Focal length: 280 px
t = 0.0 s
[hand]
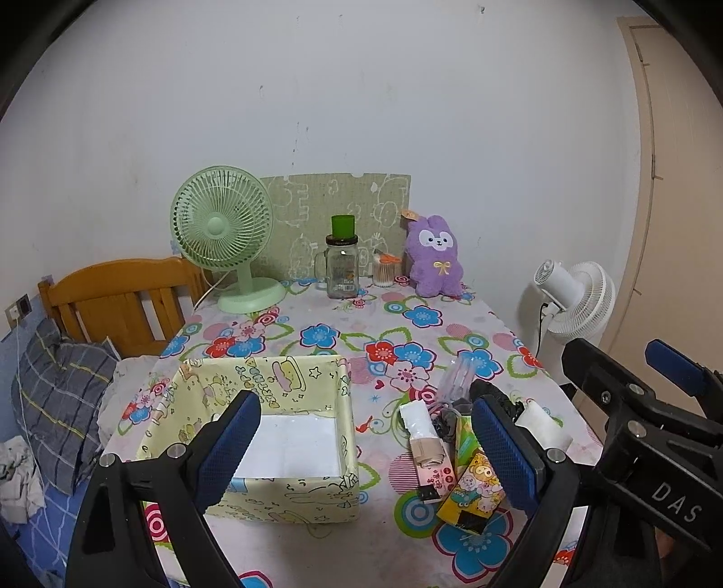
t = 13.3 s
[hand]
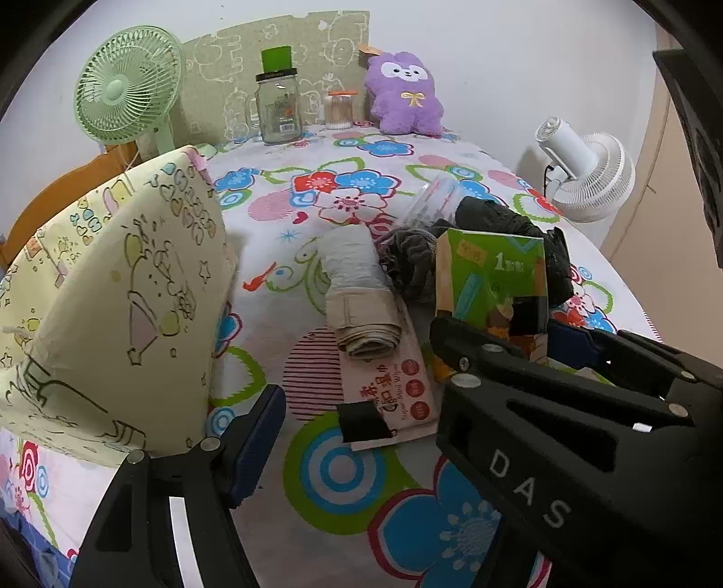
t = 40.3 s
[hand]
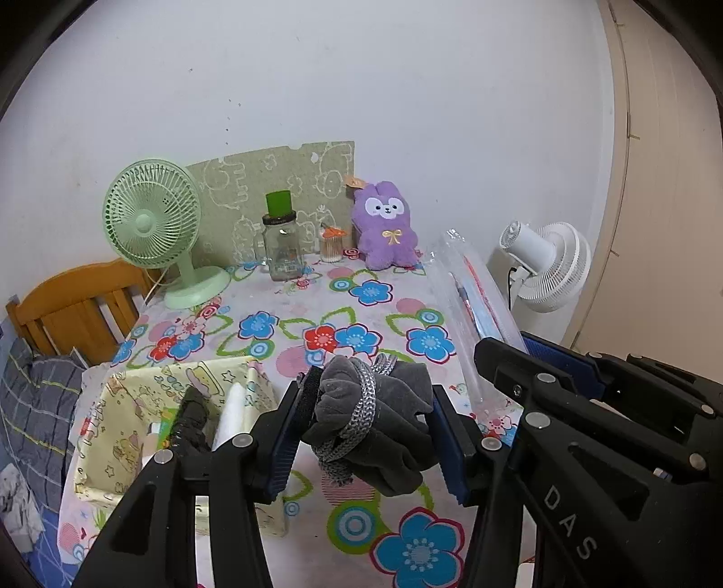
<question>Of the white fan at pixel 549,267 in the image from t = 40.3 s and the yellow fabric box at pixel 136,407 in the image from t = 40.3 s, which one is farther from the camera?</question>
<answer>the white fan</answer>
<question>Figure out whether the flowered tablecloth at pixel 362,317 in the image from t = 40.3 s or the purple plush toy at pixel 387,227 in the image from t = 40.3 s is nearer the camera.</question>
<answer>the flowered tablecloth</answer>
